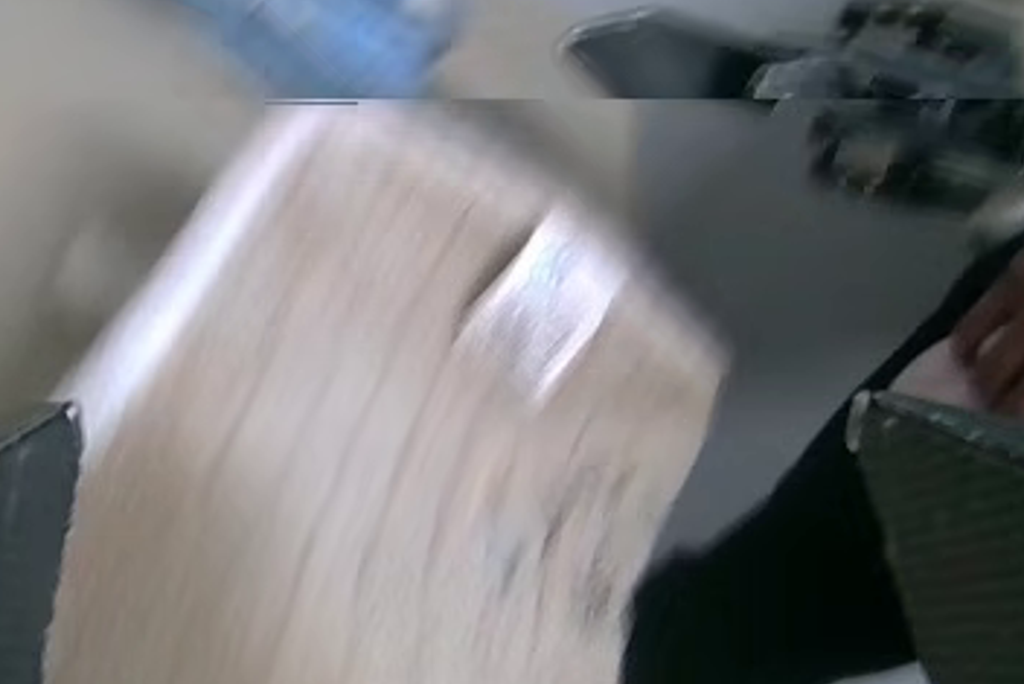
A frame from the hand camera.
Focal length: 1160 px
gripper opening for the small white label at <542, 309>: 0.025 m.
depth reading for the small white label at <542, 309>: 0.249 m.
